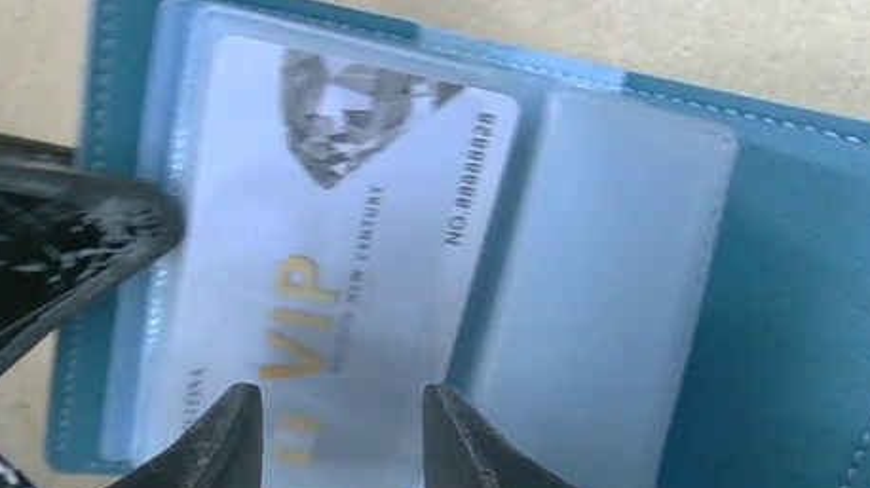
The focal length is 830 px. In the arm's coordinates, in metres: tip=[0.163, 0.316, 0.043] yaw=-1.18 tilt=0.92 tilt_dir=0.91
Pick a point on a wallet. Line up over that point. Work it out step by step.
Wallet: at (717, 407)
Spot straight below the gripper: (372, 388)
Gap right in the picture ≈ 0.059 m
Gap up in the picture ≈ 0.001 m
Picture right, in the arm's axes = (cos(yaw), sin(yaw)) = (cos(-1.18), sin(-1.18)) = (0.381, -0.925)
Picture up, in the arm's axes = (-sin(yaw), cos(yaw)) = (0.925, 0.381)
Move = gap right × picture right + gap up × picture up = 0.059 × (0.381, -0.925) + 0.001 × (0.925, 0.381) = (0.023, -0.054) m
New position = tip + move = (0.163, 0.316) + (0.023, -0.054) = (0.186, 0.262) m
Length of the move = √(0.023² + (-0.054)²) = 0.059 m
Lined up already (within 0.02 m)? 0.059 ≥ 0.02, so no
